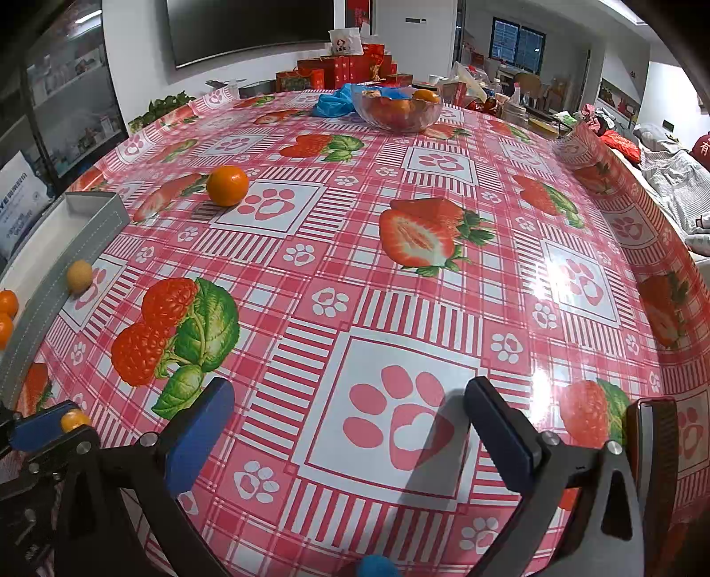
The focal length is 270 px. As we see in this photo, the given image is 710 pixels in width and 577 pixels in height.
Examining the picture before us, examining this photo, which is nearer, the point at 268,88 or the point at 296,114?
the point at 296,114

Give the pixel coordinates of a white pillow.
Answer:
[19, 195]

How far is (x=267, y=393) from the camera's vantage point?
112mm

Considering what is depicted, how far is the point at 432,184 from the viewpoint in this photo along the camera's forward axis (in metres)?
0.212

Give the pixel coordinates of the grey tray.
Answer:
[95, 221]

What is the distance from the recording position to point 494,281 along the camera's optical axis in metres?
0.150

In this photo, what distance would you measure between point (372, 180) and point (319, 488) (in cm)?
21.8

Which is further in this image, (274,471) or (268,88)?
(268,88)

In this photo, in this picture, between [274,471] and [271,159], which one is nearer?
[274,471]

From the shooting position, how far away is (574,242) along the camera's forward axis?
17.8cm

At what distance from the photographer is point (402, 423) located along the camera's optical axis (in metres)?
0.103

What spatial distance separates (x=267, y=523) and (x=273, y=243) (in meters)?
0.155

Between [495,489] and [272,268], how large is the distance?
164 mm

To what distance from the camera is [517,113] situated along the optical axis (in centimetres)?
57.4

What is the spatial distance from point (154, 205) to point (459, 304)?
28.4 cm

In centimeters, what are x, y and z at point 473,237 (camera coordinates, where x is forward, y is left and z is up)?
(17.3, -8.8, 4.6)

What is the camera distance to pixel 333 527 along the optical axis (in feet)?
0.257

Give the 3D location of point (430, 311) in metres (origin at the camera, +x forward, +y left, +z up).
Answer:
(0.136, -0.042, -0.004)

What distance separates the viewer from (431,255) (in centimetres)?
16.1
